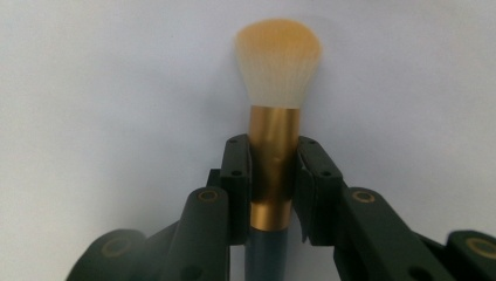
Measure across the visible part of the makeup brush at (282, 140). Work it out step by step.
Physical span ≈ 7.1 cm
Edges: (277, 19), (286, 228)
Span in pixels = √((286 - 277)² + (228 - 19)²) = 209 px
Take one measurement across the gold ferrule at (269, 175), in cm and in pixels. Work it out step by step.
Physical span ≈ 4.1 cm
Edges: (265, 230), (275, 107)
Span in pixels = √((275 - 265)² + (230 - 107)²) = 123 px
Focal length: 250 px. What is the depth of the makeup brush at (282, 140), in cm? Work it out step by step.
Distance = focal length · physical span / span in pixels = 250 · 7.1 / 209 = 8.5 cm
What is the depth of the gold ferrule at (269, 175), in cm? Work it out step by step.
Distance = focal length · physical span / span in pixels = 250 · 4.1 / 123 = 8.3 cm
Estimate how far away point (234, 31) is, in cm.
10.4
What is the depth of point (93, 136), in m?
0.113
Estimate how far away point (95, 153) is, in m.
0.114
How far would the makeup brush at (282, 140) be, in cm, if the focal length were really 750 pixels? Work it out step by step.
Distance = focal length · physical span / span in pixels = 750 · 7.1 / 209 = 25.5 cm
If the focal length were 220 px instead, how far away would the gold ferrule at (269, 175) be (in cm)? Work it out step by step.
Distance = focal length · physical span / span in pixels = 220 · 4.1 / 123 = 7.3 cm
